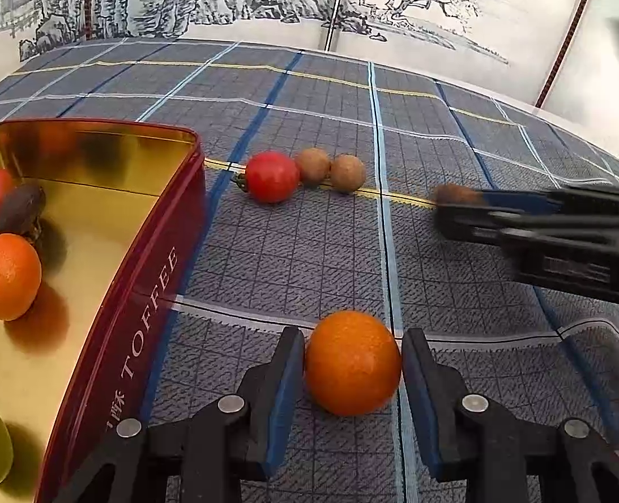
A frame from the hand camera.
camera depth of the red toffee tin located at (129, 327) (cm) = 11
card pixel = Not in this picture
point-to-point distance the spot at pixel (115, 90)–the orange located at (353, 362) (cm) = 37
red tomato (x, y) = (273, 177)
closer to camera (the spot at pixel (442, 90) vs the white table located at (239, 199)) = Not in the image
